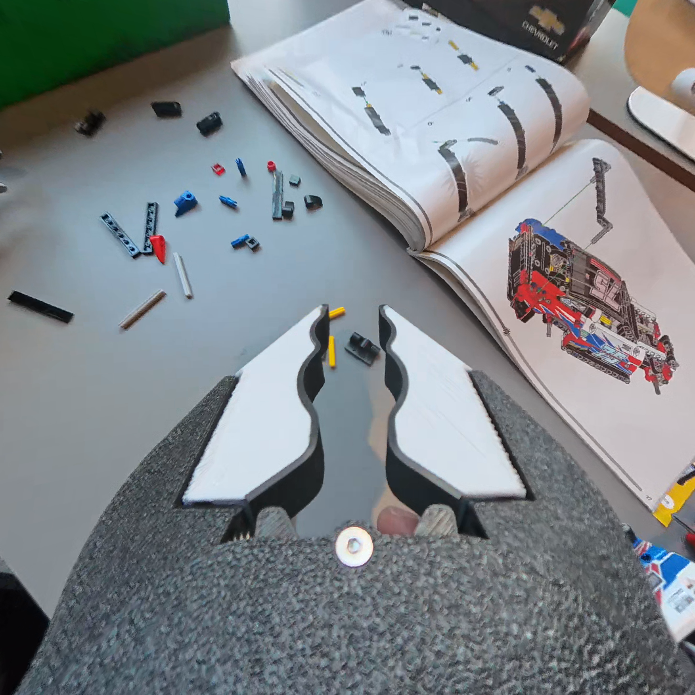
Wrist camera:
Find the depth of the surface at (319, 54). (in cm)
Estimated at 31.5cm.
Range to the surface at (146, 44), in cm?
It's about 30.7cm away.
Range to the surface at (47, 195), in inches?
It's about 10.7in away.
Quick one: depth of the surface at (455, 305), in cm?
Depth: 25.6cm.
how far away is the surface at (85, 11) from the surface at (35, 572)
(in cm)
They're about 42.1cm apart.
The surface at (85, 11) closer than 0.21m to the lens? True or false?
False
